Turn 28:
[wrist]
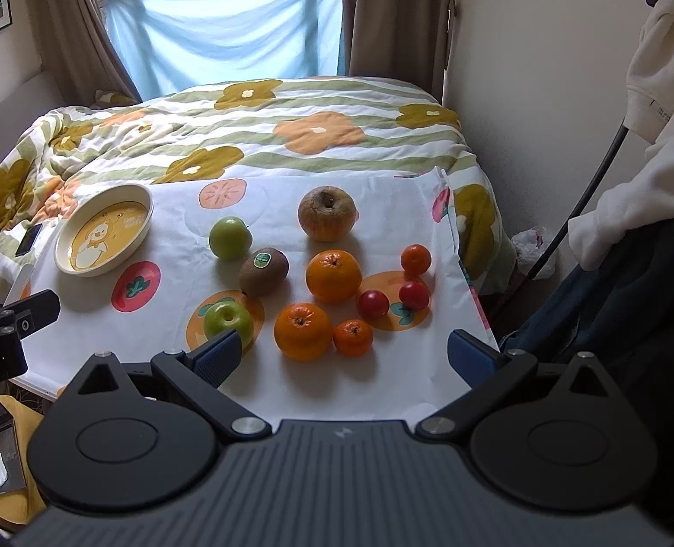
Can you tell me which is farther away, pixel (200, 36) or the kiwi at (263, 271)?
pixel (200, 36)
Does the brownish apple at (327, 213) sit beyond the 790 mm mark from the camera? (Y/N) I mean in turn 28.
N
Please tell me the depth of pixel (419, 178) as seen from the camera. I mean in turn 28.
508 mm
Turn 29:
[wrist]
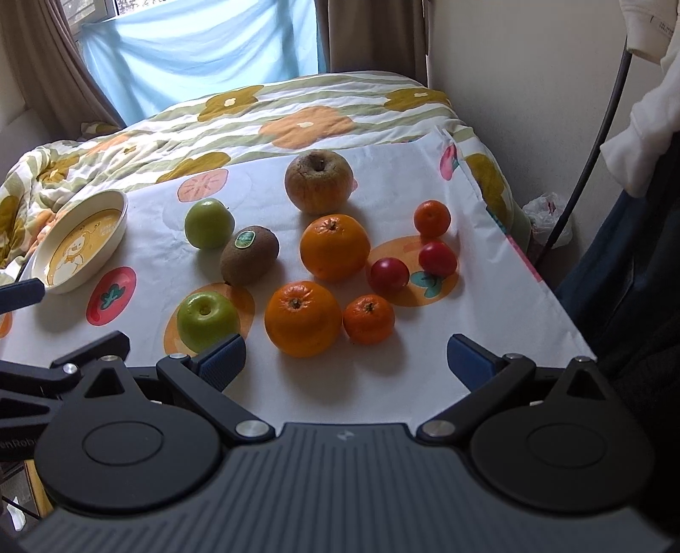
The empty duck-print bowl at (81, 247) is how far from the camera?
352 mm
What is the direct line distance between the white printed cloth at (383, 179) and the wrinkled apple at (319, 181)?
112 mm
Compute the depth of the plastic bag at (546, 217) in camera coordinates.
698 mm
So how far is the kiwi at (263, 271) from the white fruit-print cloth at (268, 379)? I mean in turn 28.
118 mm
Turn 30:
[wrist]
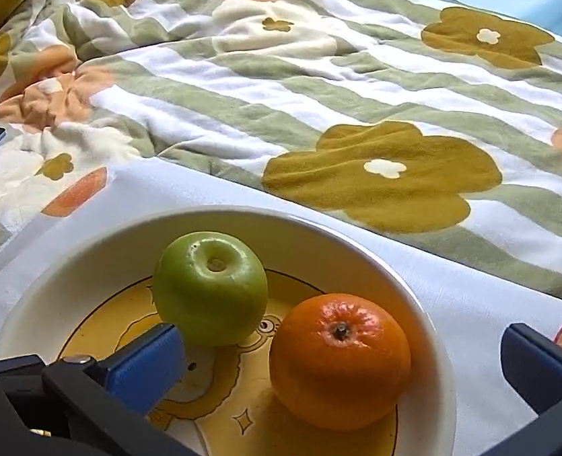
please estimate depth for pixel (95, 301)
247 mm
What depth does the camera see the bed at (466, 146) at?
667 mm
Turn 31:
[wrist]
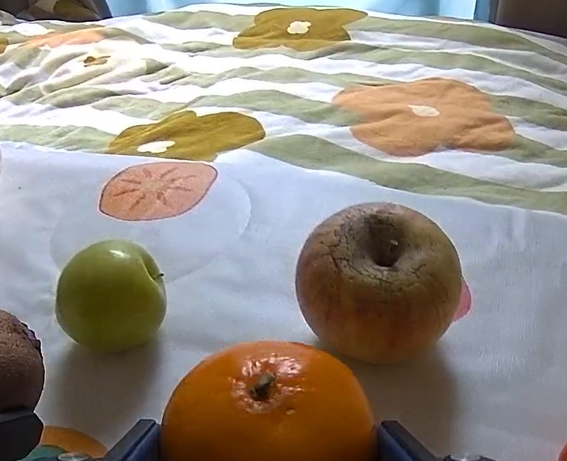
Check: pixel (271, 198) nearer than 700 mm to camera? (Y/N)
Y
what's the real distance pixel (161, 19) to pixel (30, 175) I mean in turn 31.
1027 mm
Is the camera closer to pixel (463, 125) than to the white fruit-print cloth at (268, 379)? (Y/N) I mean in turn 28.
N
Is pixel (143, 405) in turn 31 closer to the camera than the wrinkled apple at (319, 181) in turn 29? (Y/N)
Y
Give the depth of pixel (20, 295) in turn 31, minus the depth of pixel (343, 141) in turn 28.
-615 mm
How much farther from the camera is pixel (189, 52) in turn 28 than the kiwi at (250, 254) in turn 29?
1013 mm
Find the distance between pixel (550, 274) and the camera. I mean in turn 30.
500 mm
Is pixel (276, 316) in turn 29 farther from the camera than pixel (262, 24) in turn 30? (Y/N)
N
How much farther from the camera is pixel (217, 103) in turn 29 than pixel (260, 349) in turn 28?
802 mm
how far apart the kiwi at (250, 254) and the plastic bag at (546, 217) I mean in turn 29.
752 mm
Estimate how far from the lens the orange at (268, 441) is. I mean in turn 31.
113 mm
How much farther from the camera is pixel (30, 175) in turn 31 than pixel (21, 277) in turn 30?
157 mm
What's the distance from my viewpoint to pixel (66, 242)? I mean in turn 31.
344 mm
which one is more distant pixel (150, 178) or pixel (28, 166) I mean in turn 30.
pixel (28, 166)
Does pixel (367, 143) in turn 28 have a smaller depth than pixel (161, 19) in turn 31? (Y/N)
Y
